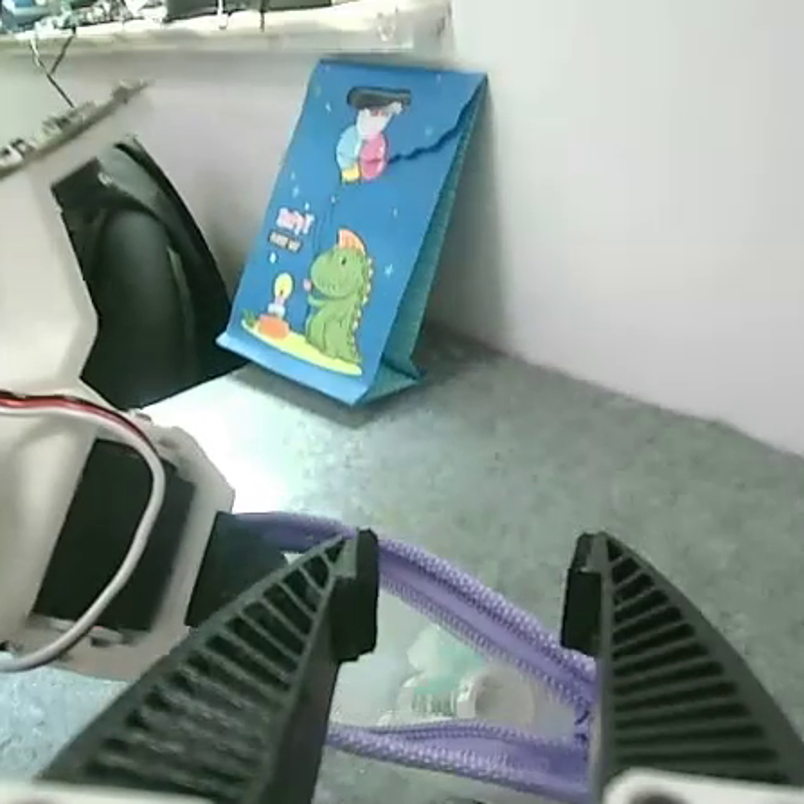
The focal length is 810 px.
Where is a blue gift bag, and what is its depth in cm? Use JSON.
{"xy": [330, 301], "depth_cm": 68.9}
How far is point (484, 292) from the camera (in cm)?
70.1
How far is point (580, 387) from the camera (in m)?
0.64
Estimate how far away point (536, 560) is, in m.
0.46
